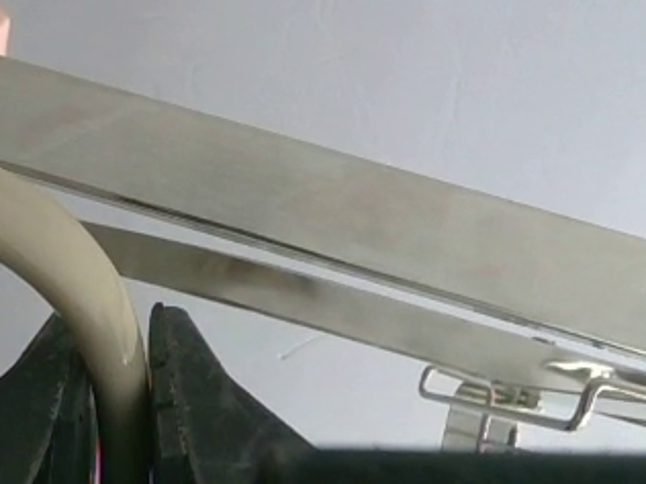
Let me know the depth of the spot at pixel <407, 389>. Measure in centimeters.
75.2 centimeters
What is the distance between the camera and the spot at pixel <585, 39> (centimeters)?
66.2 centimeters
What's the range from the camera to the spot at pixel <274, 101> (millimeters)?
663 millimeters
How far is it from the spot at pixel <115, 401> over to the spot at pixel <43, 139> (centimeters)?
6.6 centimeters
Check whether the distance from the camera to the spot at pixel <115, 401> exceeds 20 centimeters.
No
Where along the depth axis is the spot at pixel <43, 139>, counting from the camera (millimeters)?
148 millimeters
